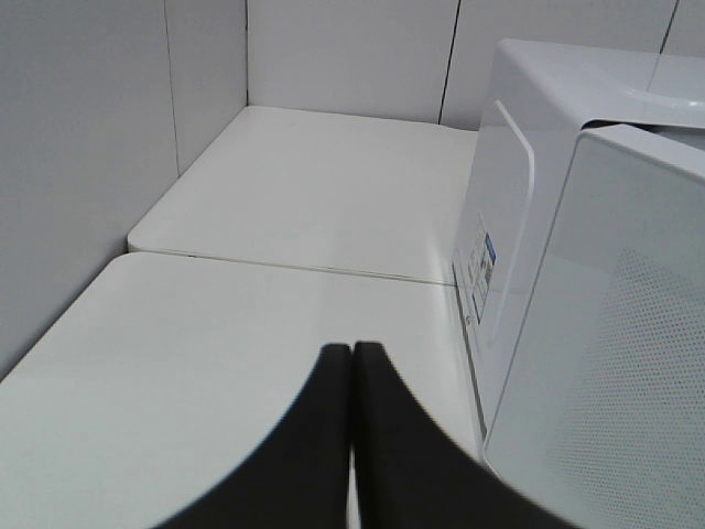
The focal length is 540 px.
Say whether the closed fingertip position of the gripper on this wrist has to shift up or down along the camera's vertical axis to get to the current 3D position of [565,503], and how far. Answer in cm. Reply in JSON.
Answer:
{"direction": "down", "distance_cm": 12.5}

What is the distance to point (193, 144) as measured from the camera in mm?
844

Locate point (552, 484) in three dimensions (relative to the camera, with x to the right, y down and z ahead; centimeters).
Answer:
(12.5, 15.1, 34.1)

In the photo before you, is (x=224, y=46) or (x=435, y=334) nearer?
(x=435, y=334)

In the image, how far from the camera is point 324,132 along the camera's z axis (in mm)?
1025

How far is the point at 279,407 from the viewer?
0.446 meters

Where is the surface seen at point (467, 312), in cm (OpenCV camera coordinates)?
(10.7, 6.6, 49.6)

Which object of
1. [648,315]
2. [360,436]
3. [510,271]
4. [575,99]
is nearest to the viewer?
[360,436]

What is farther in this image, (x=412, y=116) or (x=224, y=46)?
(x=412, y=116)

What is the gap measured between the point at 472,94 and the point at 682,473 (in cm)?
87.1

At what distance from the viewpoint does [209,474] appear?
38.2 cm

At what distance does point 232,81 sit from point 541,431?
0.850m

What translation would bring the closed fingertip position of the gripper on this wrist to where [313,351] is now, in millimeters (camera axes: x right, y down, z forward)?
(-35, 73, 394)

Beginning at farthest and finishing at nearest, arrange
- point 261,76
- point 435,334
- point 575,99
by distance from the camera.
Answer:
point 261,76 > point 435,334 > point 575,99

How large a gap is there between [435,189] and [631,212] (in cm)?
58.1

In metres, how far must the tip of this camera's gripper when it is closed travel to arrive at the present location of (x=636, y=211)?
0.197

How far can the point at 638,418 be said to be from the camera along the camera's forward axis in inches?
10.83

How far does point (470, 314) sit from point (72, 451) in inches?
12.88

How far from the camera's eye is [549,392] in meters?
0.332

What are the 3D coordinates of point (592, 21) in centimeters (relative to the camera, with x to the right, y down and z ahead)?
(41.2, -37.4, 93.6)

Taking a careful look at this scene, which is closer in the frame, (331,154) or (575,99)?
(575,99)

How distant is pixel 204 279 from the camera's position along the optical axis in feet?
1.991

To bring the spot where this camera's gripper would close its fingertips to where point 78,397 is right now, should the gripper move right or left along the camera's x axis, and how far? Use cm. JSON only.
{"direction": "left", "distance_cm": 21.6}

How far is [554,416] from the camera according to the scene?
33.3 cm

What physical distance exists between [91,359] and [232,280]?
0.171 meters

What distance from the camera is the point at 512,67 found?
416 millimetres

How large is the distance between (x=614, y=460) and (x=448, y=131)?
2.764 ft
